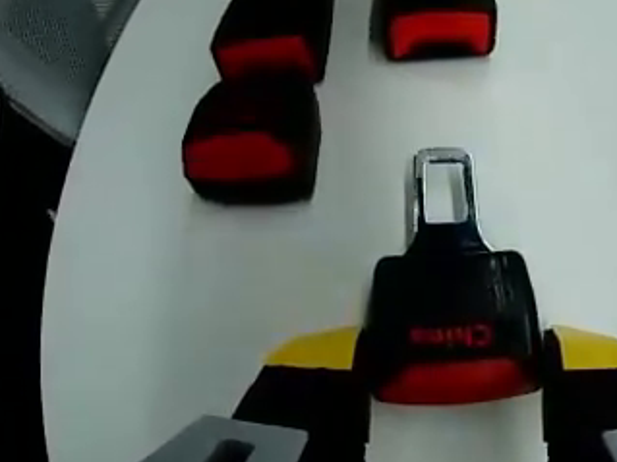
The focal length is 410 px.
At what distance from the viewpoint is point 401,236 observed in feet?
0.48

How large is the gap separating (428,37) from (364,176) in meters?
0.07

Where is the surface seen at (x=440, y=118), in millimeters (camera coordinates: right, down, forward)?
(54, -47, 160)

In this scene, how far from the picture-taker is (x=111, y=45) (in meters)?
0.25

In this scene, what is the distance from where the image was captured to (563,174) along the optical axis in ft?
0.45

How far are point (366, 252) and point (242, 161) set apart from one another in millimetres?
55

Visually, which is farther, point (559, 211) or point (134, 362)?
point (134, 362)

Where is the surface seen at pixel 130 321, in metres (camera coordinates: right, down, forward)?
(-0.080, 0.041, 0.166)

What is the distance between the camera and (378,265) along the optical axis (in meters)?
0.13

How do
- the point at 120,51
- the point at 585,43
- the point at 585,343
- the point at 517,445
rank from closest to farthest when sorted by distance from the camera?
1. the point at 585,343
2. the point at 517,445
3. the point at 585,43
4. the point at 120,51

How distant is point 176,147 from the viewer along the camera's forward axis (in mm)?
191

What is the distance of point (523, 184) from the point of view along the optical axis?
0.14 m

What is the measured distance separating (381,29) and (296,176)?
84 millimetres

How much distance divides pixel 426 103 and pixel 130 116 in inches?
6.27

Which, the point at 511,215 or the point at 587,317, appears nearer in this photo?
the point at 587,317

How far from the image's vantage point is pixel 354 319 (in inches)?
5.59

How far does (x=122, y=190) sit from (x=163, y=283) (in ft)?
0.18

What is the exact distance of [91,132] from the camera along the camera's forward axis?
215 millimetres

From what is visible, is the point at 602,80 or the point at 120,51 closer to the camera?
the point at 602,80

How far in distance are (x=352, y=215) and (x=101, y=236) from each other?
0.411ft

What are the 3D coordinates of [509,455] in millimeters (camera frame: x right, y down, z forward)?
(59, 79, 112)

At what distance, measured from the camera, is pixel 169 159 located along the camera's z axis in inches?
7.48

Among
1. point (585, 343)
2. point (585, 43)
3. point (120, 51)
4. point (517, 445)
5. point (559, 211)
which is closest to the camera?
point (585, 343)
